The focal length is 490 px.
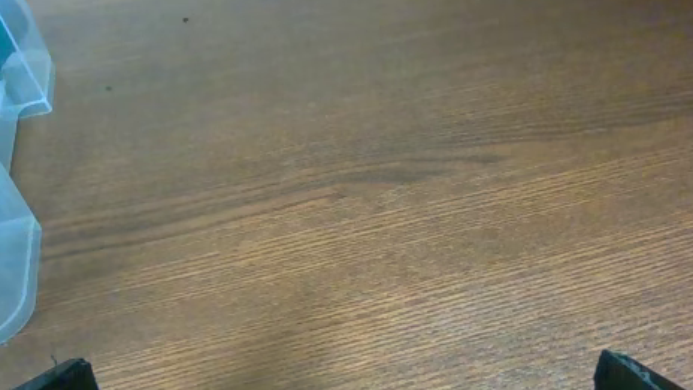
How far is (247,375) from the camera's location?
0.209 meters

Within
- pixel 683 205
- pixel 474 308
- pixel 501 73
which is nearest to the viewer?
pixel 474 308

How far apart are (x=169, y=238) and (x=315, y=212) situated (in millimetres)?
80

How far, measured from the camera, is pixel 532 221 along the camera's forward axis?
0.858ft

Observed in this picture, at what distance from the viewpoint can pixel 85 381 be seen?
0.088m

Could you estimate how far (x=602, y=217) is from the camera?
0.861ft

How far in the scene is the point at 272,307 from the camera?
0.230 m

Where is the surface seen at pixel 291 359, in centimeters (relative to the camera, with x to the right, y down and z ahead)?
(-2.5, 7.4, 21.4)

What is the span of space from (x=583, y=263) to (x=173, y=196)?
223 millimetres

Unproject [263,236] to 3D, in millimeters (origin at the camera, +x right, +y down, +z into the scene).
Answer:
(-44, 22, 257)

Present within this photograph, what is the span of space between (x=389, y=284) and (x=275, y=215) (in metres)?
0.074

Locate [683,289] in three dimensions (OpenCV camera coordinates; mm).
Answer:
(161, 45, 235)

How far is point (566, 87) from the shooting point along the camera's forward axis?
1.097 ft

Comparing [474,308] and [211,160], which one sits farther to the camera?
[211,160]

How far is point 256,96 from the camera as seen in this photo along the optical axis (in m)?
0.333

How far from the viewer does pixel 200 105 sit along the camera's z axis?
0.328 m

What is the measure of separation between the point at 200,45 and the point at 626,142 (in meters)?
0.305

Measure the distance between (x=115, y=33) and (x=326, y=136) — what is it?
8.49 inches

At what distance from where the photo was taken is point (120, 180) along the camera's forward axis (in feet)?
0.936

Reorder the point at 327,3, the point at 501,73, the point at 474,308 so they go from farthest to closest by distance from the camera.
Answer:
the point at 327,3, the point at 501,73, the point at 474,308

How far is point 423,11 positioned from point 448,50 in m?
0.058

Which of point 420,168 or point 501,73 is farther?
point 501,73

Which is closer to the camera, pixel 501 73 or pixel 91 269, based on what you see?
pixel 91 269
